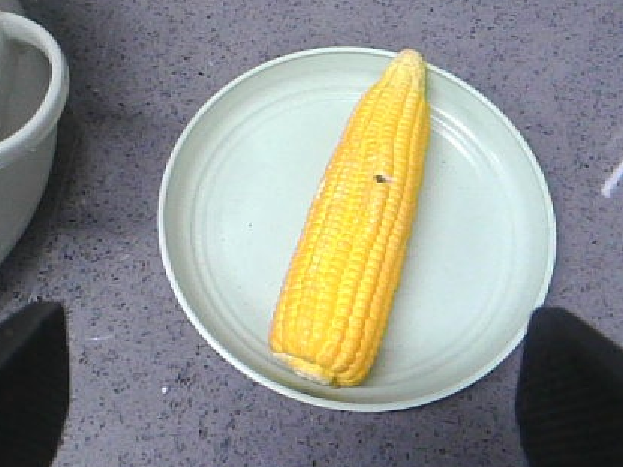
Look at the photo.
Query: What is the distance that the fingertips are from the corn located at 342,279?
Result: 20.9 cm
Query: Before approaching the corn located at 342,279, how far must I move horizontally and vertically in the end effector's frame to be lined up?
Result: Right 2.0 cm / down 9.0 cm
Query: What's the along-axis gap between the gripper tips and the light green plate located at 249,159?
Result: 27.3 cm
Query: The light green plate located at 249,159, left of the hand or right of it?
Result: Left
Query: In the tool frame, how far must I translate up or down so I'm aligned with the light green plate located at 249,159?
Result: Down 6.5 cm
